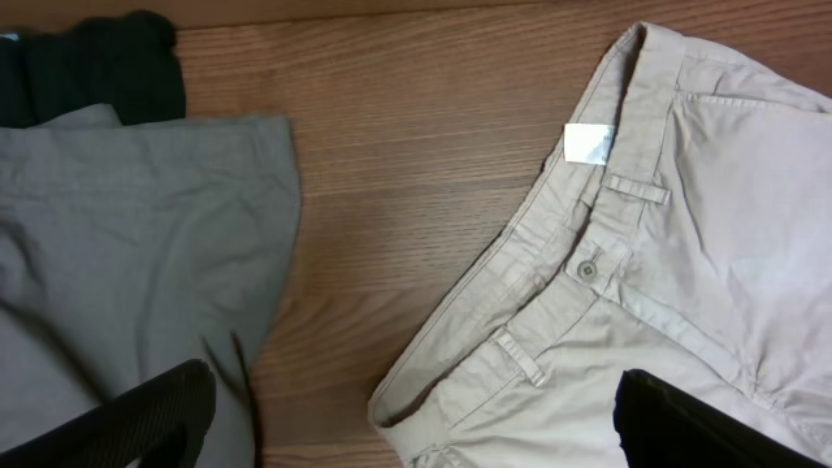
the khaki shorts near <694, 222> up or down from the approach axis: down
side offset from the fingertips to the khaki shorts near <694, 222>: right: 9in
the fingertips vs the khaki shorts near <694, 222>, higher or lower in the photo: lower
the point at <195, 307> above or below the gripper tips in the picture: above
